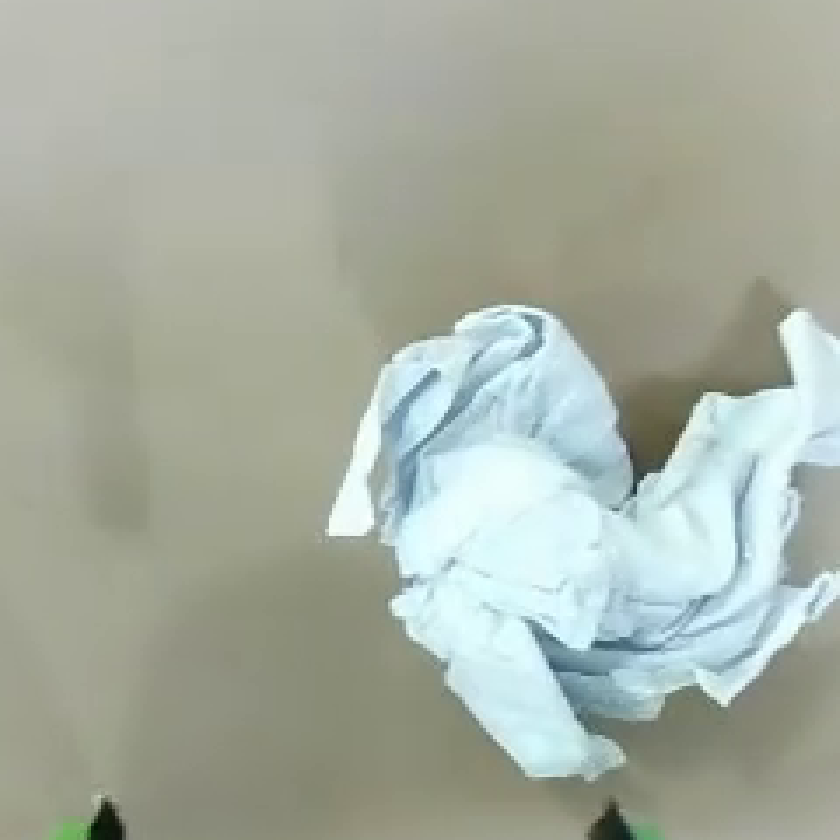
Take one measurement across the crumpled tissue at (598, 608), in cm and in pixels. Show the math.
Real span: about 5.2 cm
Edge pixels: (596, 775), (601, 373)
Span in the image = sqrt((601 - 596)^2 + (775 - 373)^2) = 402 px
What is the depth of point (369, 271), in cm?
15.5
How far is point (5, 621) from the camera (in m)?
0.174
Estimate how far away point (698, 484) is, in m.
0.154
